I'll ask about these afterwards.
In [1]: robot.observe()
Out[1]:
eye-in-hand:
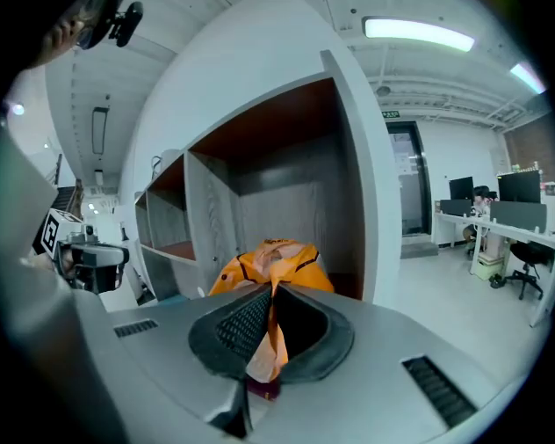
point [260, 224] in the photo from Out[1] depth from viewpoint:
0.301 m.
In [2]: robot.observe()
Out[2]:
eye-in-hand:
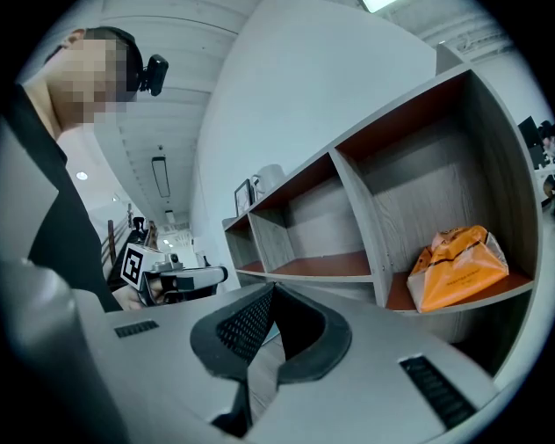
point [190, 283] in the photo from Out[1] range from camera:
0.511 m.
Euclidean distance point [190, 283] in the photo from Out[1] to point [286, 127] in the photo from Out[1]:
0.675 m.
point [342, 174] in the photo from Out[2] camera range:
0.182 m.
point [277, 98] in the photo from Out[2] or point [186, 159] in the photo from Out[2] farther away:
Point [186, 159] in the photo from Out[2].
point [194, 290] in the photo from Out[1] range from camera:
0.512 m.
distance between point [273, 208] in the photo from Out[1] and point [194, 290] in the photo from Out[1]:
0.560 m.
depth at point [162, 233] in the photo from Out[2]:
3.401 m.
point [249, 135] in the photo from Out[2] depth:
0.576 m.
